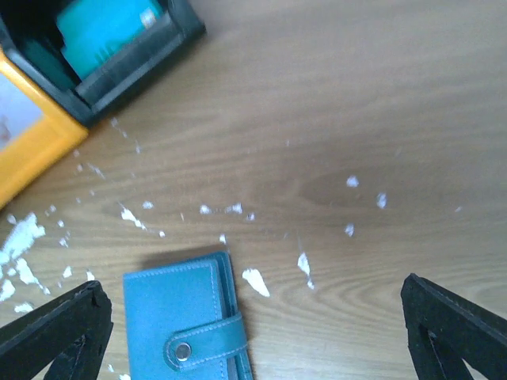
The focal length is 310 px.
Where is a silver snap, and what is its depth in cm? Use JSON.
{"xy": [184, 350], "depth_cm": 18.3}
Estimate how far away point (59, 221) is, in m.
0.264
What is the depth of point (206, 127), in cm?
24.1
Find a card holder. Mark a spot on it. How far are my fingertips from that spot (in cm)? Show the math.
Where the fingertips would meet: pixel (256, 297), depth: about 9.6 cm
Card holder: pixel (185, 328), depth: about 19.0 cm
Forward = object depth - fingertip depth = 19.0 - 9.6 = 9.4 cm
Right of the fingertips: about -4.3 cm
Down from the fingertips: about 5.2 cm
Straight-line distance = sqrt(forward^2 + right^2 + down^2) = sqrt(9.4^2 + (-4.3)^2 + 5.2^2) = 11.6 cm
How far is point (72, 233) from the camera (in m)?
0.258
